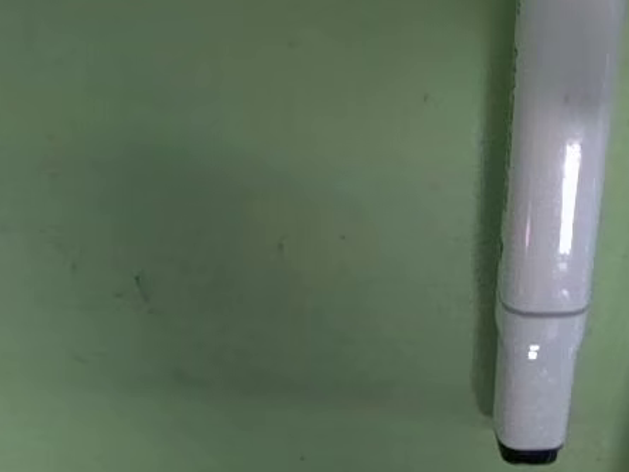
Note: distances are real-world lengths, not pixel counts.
the spot at pixel (103, 390) / the spot at pixel (28, 376) distance - 0.017 m
the spot at pixel (389, 132) z distance from camera - 0.171 m
the spot at pixel (28, 376) camera range - 0.196 m
point-to-point distance the spot at pixel (23, 13)–the spot at pixel (260, 448) - 0.104 m
the spot at pixel (260, 448) z distance from camera - 0.202 m
farther from lens, the spot at pixel (58, 324) or the spot at pixel (23, 13) - the spot at pixel (58, 324)
the spot at pixel (103, 390) depth from viewpoint - 0.197 m
